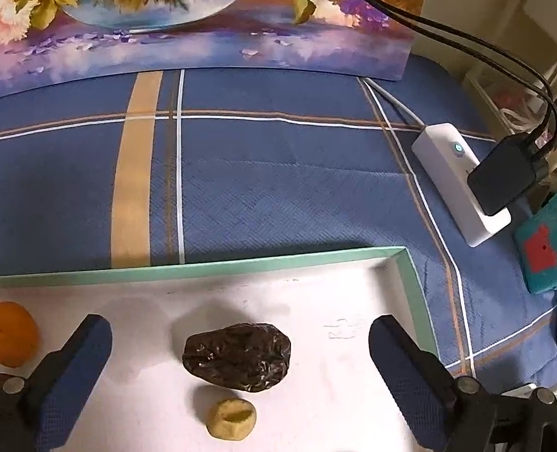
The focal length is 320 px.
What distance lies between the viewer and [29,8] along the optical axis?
17.5cm

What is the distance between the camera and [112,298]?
0.167 m

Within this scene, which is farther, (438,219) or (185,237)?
(438,219)

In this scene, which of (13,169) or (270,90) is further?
(270,90)

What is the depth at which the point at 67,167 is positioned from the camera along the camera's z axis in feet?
0.659

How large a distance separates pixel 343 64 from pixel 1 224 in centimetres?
35.2

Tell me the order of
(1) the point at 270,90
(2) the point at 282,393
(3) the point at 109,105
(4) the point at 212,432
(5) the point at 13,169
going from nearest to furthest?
(4) the point at 212,432, (2) the point at 282,393, (5) the point at 13,169, (3) the point at 109,105, (1) the point at 270,90

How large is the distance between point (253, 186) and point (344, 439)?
17.7cm

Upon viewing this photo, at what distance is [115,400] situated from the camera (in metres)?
0.142

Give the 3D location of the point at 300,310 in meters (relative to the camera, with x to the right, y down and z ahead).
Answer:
(0.014, 0.051, 0.191)

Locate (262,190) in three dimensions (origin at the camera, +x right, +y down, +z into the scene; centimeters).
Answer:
(-1.1, -2.5, 22.3)

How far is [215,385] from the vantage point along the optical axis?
0.524 feet

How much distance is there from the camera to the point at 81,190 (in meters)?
0.194

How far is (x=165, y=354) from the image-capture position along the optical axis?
16.2 cm

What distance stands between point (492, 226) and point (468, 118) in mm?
191

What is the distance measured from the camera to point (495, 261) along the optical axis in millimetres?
244

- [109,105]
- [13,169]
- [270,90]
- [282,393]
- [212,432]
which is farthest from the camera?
[270,90]

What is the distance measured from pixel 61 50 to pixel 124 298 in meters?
0.249

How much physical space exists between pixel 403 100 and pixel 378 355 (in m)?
0.310

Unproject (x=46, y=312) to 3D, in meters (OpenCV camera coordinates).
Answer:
(-0.140, 0.053, 0.153)

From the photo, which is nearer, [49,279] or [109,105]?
[49,279]

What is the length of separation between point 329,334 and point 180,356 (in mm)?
90

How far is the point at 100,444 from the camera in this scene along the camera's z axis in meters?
0.127
